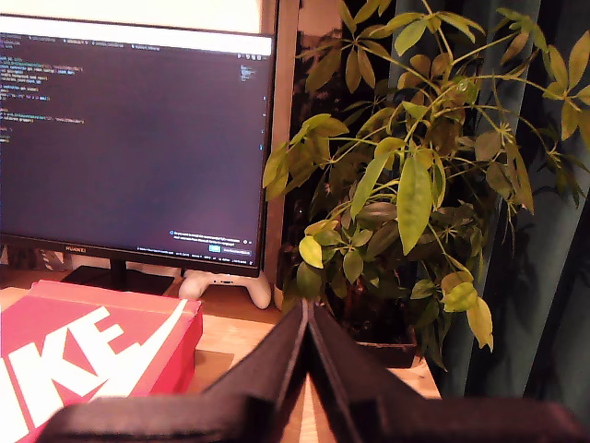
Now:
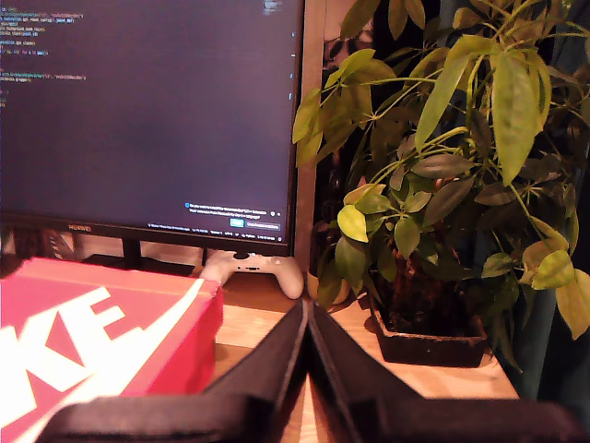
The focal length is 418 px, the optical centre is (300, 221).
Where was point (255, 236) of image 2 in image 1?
[230, 260]
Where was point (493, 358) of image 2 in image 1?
[422, 360]
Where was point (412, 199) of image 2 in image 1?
[358, 236]
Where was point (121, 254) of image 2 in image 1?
[107, 266]
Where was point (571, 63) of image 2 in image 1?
[486, 128]
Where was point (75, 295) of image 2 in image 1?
[81, 315]
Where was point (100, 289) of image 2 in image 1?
[100, 308]
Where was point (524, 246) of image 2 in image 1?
[443, 275]
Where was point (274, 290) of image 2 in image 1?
[245, 300]
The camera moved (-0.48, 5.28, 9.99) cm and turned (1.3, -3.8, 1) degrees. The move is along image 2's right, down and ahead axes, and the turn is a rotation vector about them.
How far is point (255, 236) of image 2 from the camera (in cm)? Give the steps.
Same point in image 1: (230, 260)
Lens distortion: small
With the camera's turn undone = (230, 260) rotated by (-1.3, 3.8, -1) degrees = (259, 270)
Shift in y = 270 - 236 = 34 px
Pixels from centre = 270 - 221 = 49 px
Depth = (focal length * move down - pixels from centre * move ahead) / shift = (418 * 5.28 - 49 * 9.99) / 34 = (2207.04 - 489.51) / 34 = 1717.53 / 34 = 50.5 cm
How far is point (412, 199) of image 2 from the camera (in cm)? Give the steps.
Same point in image 1: (358, 236)
Lens distortion: small
With the camera's turn undone = (358, 236) rotated by (-1.3, 3.8, -1) degrees = (387, 244)
Shift in y = 244 - 199 = 45 px
Pixels from centre = 244 - 221 = 23 px
Depth = (focal length * move down - pixels from centre * move ahead) / shift = (418 * 5.28 - 23 * 9.99) / 45 = (2207.04 - 229.77) / 45 = 1977.27 / 45 = 43.9 cm
